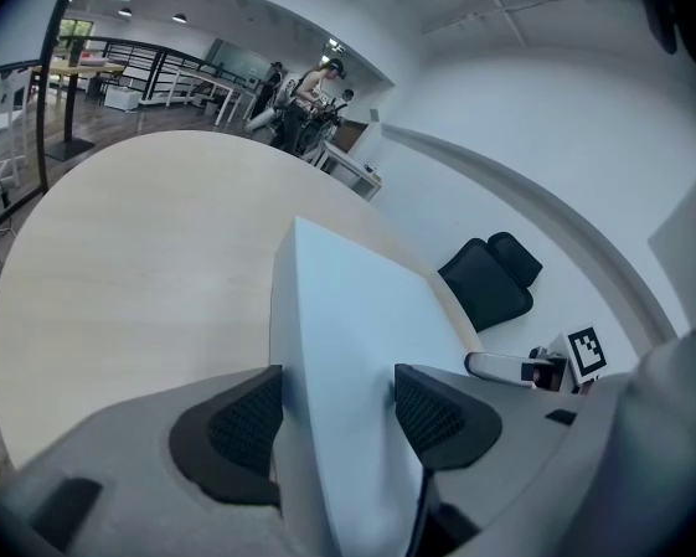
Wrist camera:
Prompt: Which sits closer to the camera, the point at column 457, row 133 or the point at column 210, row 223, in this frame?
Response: point at column 210, row 223

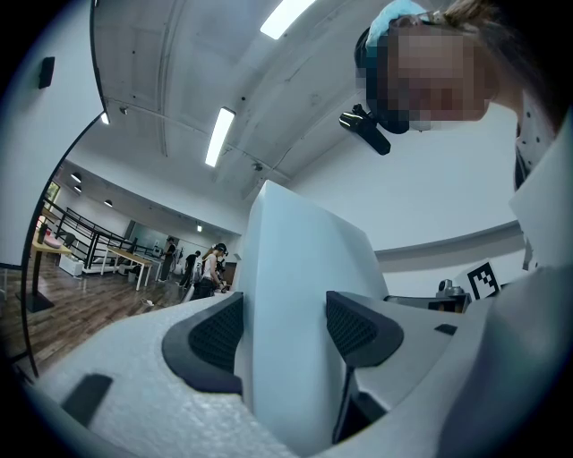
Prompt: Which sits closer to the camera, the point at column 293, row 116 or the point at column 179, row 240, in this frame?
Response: point at column 293, row 116

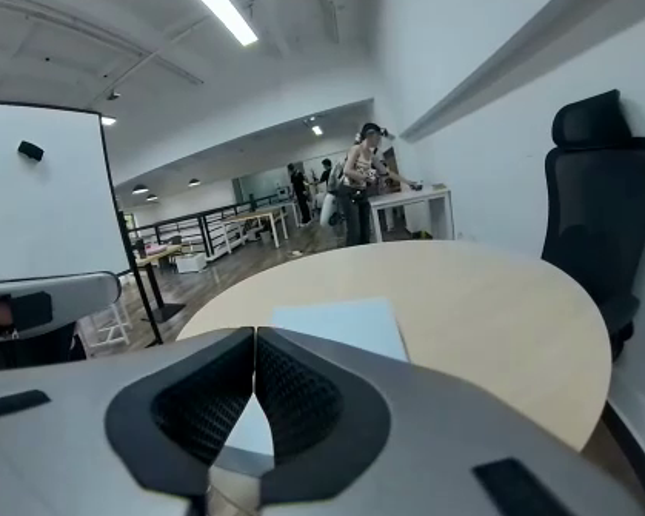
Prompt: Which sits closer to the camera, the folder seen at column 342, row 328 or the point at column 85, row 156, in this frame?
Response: folder seen at column 342, row 328

